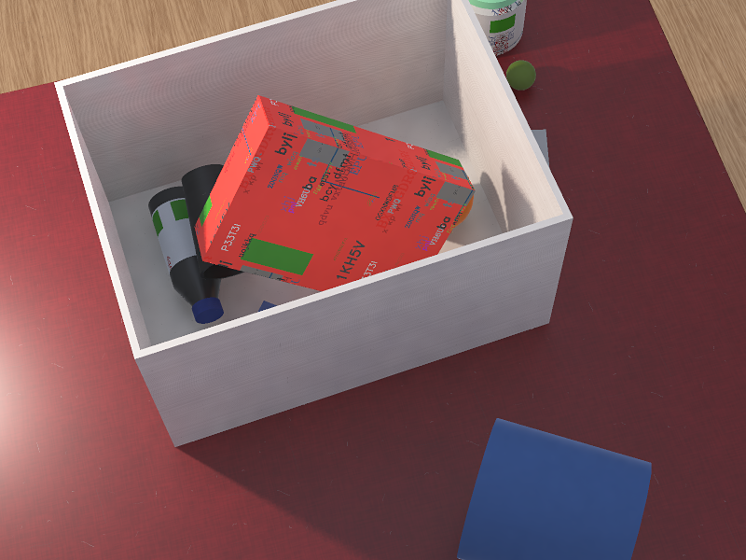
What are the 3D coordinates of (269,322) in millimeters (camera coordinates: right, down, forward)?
(-90, 37, 1148)

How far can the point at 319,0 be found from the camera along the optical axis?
2324mm

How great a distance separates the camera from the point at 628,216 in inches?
56.07

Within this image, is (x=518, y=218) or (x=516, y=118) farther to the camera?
(x=518, y=218)

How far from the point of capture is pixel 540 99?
149.4cm

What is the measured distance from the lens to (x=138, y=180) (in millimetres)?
1426

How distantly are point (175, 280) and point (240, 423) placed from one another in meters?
0.161

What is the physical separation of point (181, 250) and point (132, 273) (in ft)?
0.256

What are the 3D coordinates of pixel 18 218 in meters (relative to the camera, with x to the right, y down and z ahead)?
(-0.384, -0.066, 1.439)

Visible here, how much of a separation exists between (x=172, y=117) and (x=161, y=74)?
7.3cm

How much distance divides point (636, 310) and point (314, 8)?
44.9 cm

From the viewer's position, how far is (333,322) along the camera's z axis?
46.93 inches

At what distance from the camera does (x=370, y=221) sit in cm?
127.0

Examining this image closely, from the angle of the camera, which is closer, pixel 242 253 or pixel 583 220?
pixel 242 253

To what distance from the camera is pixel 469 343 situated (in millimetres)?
1345

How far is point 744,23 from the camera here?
7.485ft

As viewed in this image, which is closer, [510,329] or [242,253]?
[242,253]

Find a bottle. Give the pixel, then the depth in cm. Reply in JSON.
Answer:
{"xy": [184, 255], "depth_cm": 135.3}
